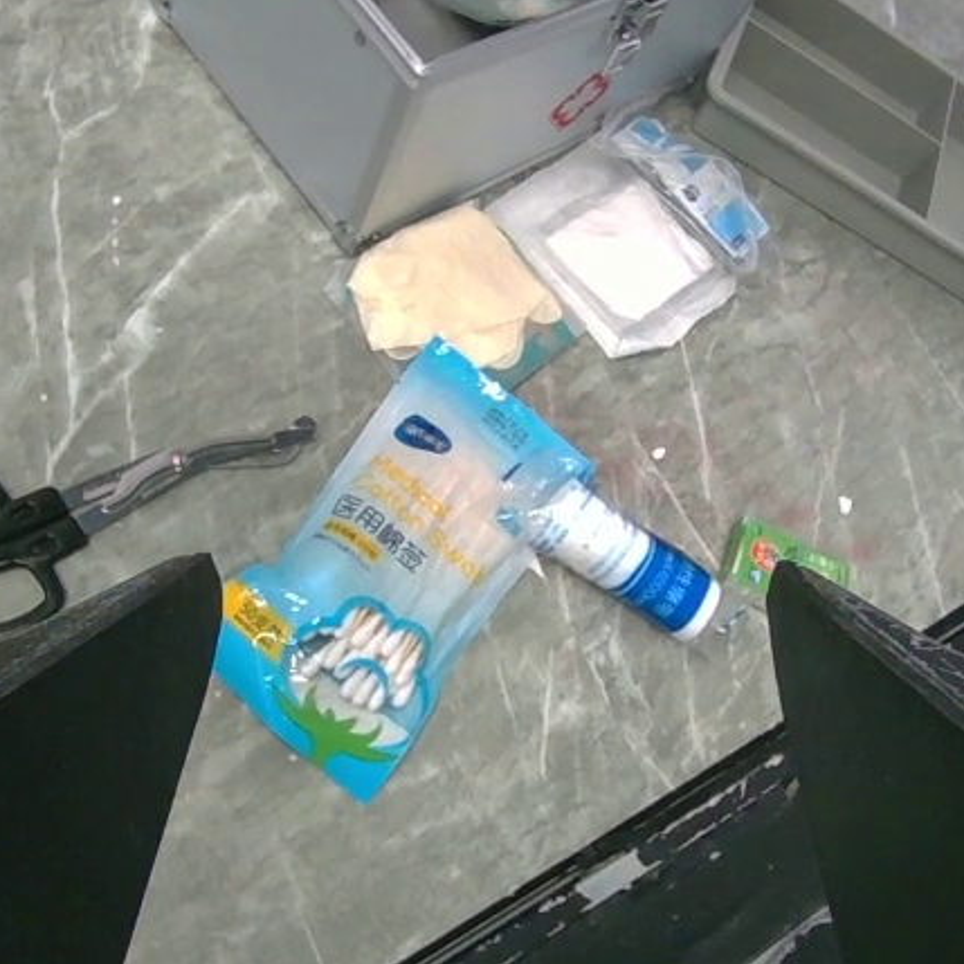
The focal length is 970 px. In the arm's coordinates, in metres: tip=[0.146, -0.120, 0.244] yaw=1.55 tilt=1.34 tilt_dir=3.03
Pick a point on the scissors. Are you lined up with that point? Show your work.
Scissors: pixel (46, 520)
Going straight down, the gripper lands at: (267, 772)
Error right in the image ≈ -0.089 m
Error up in the image ≈ 0.081 m
Image right, in the arm's axes = (cos(yaw), sin(yaw)) = (cos(1.55), sin(1.55)) = (0.021, 1.000)
Image up, in the arm's axes = (-sin(yaw), cos(yaw)) = (-1.000, 0.021)
Move = error right * image right + error up * image up = -0.089 * (0.021, 1.000) + 0.081 * (-1.000, 0.021) = (-0.083, -0.087) m
Goal = tip + move = (0.146, -0.120) + (-0.083, -0.087) = (0.063, -0.207) m
Distance to move = sqrt((-0.083)^2 + (-0.087)^2) = 0.120 m
Lined up (within 0.02 m)? 0.120 >= 0.02, so no
